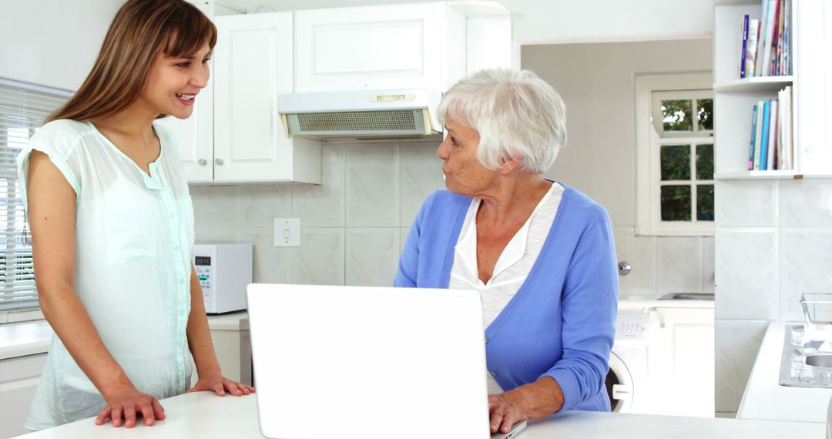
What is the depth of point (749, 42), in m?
2.90
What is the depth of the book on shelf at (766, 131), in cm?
286.5
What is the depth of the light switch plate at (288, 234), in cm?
363.9
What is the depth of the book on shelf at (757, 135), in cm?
289.1
